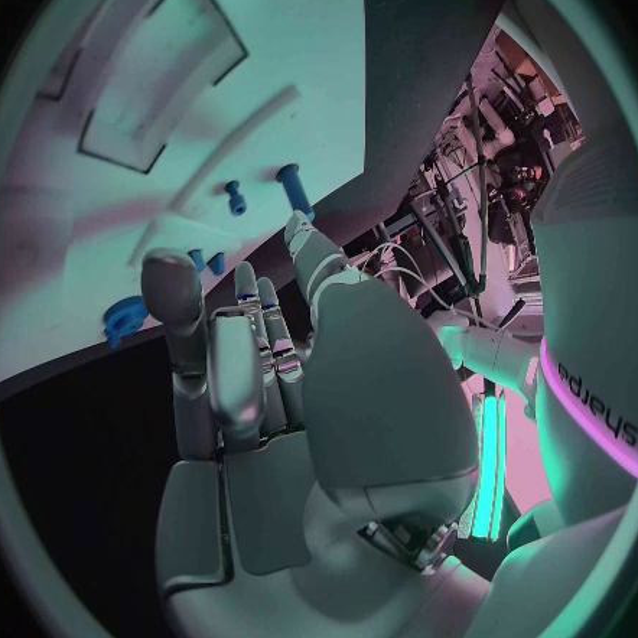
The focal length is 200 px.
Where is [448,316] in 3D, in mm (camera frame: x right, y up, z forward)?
(325, 3, 424)

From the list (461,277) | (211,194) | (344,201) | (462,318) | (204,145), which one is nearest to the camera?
(204,145)

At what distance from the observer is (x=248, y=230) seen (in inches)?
8.27

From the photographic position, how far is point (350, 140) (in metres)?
0.16

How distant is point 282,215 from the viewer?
225 mm

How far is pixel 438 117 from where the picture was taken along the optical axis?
0.568 feet

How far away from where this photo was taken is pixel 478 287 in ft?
1.78

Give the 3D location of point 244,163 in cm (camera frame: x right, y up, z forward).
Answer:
(-5.4, 8.9, 11.6)

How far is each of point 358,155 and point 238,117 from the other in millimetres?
154

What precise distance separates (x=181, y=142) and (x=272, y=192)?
0.330ft

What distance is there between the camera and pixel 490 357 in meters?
0.33

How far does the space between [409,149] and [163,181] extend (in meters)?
0.30

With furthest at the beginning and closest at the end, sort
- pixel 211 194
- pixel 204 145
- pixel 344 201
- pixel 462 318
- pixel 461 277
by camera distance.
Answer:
pixel 461 277 → pixel 462 318 → pixel 344 201 → pixel 211 194 → pixel 204 145

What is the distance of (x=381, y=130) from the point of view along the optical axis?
0.547 feet

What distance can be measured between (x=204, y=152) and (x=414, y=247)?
1.47 metres

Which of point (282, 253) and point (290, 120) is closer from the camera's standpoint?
point (290, 120)

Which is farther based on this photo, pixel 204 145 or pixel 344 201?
pixel 344 201

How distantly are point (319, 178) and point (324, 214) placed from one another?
11.2 cm

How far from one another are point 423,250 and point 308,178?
1351mm

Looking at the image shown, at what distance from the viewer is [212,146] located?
0.09 m

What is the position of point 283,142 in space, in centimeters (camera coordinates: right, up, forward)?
(-2.6, 10.4, 11.9)

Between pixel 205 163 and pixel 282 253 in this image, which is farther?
pixel 282 253

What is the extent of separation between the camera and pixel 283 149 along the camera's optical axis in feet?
0.41
